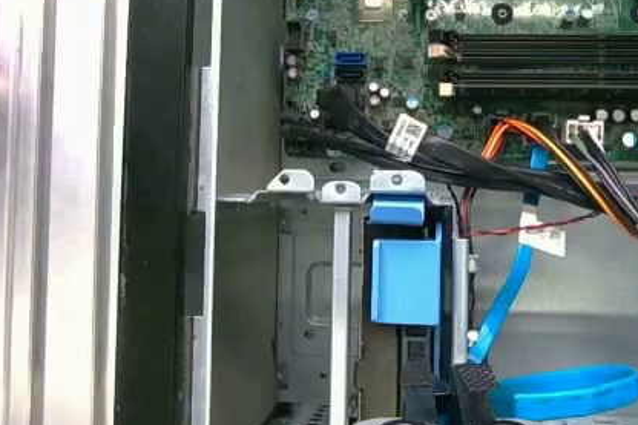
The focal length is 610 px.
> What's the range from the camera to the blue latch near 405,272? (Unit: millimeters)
I'd estimate 190 millimeters.
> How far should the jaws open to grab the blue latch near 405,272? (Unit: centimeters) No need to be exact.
Roughly 2 centimeters.
